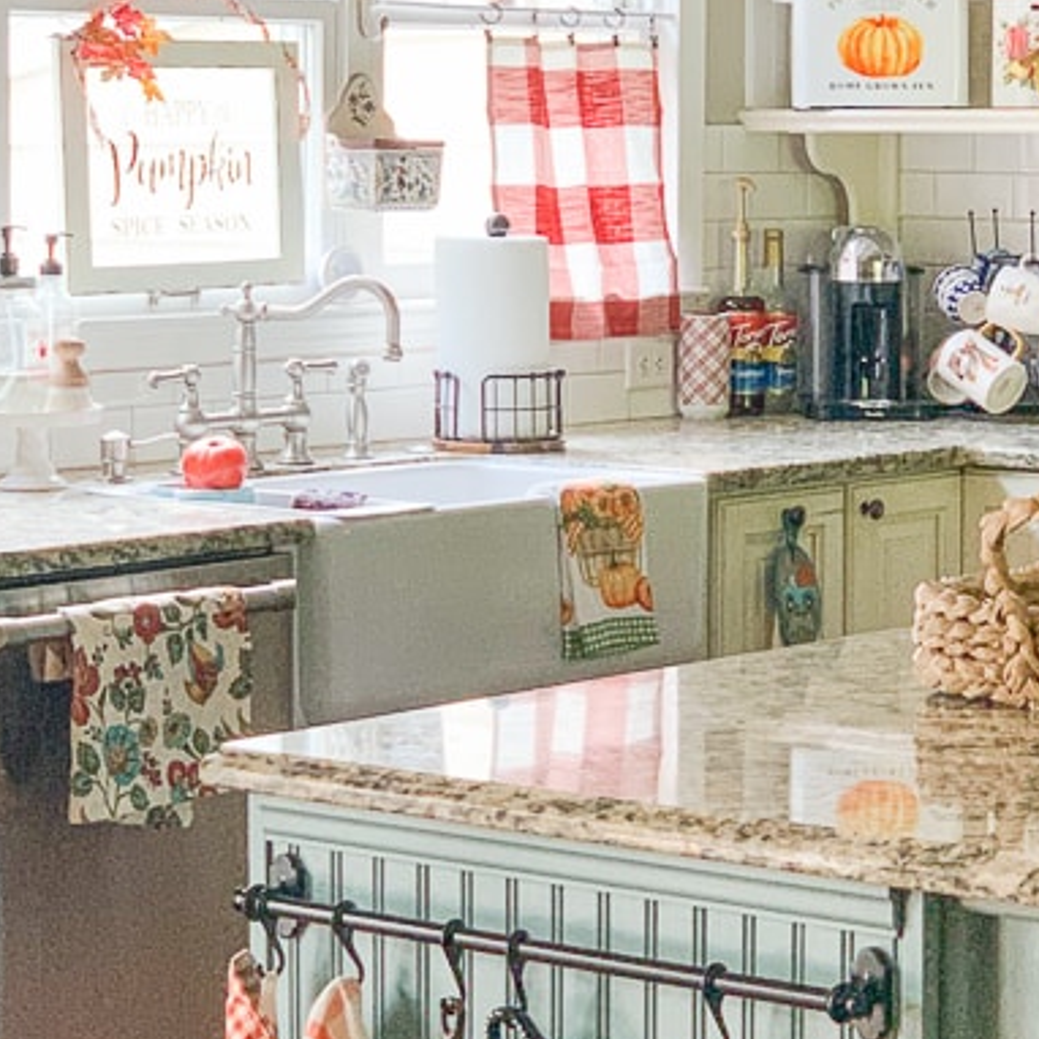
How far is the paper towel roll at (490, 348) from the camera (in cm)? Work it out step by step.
Edges: (498, 217), (498, 450)
True span ≈ 38.3 cm
Apparent span = 450 − 217 = 233 px
Focal length ≈ 3320 px
Depth = focal length × true span / apparent span = 3320 × 38.3 / 233 = 545.7 cm
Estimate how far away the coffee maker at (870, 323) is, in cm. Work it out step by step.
Edges: (862, 226), (862, 420)
True span ≈ 35.3 cm
Apparent span = 420 − 226 = 194 px
Depth = focal length × true span / apparent span = 3320 × 35.3 / 194 = 604.1 cm
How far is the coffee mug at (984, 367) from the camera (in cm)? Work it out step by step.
Edges: (928, 376), (1028, 376)
True span ≈ 18.0 cm
Apparent span = 1028 − 928 = 100 px
Depth = focal length × true span / apparent span = 3320 × 18.0 / 100 = 597.6 cm
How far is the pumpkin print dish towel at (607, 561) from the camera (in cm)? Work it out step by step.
Edges: (601, 482), (610, 658)
True span ≈ 25.8 cm
Apparent span = √((610 − 601)² + (658 − 482)²) = 176 px
Depth = focal length × true span / apparent span = 3320 × 25.8 / 176 = 486.7 cm
